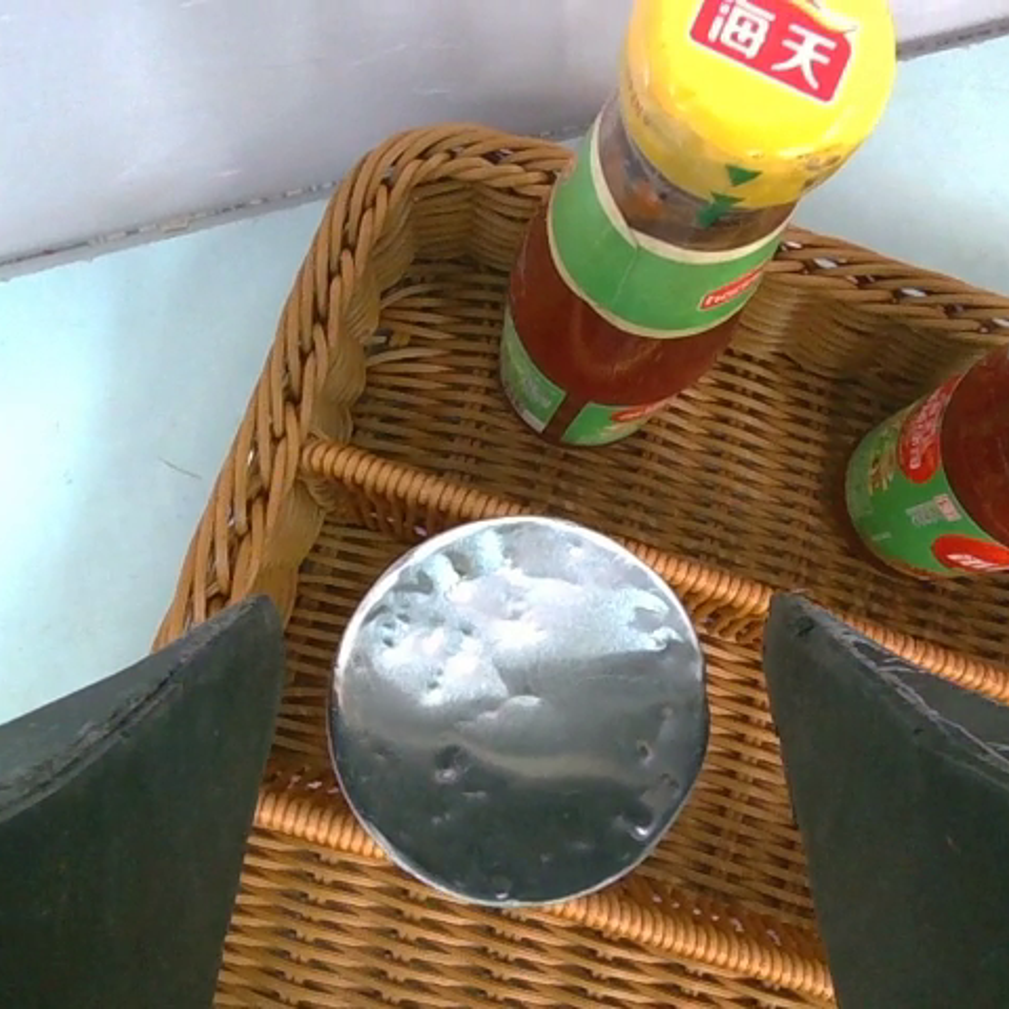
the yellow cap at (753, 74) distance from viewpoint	10.7 cm
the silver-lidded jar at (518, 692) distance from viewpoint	13.2 cm
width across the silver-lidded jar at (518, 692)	5.5 cm
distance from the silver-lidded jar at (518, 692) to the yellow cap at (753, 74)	8.7 cm
